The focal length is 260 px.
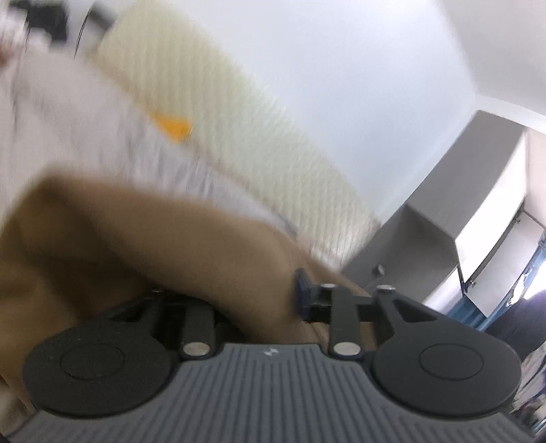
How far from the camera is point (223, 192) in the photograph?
824 mm

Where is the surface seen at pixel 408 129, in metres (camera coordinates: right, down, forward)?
(0.955, -0.593, 1.544)

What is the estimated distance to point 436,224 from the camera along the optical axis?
1466 mm

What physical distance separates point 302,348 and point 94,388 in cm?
5.6

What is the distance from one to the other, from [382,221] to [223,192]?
4.527 feet

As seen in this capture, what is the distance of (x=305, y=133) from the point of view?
133.9 cm

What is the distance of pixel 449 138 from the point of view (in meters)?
1.700

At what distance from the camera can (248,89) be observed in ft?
3.413

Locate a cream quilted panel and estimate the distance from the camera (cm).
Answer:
(239, 112), 106.8 cm

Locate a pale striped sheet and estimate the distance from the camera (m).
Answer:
(85, 136), 0.512 m

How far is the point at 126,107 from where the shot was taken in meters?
0.673

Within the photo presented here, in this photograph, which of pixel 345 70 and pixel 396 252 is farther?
pixel 396 252

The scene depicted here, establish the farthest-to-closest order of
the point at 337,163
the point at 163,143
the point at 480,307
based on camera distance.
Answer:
the point at 480,307
the point at 337,163
the point at 163,143

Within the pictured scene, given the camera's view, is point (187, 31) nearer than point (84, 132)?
No

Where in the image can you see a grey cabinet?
(443, 211)

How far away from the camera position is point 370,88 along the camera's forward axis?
1337 millimetres

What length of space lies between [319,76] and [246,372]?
1.438 metres

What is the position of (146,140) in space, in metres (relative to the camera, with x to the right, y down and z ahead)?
(-0.384, -0.221, 0.682)

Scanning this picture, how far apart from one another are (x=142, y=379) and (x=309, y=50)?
1.449 m

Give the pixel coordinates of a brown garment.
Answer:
(143, 231)

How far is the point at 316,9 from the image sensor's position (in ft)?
3.404
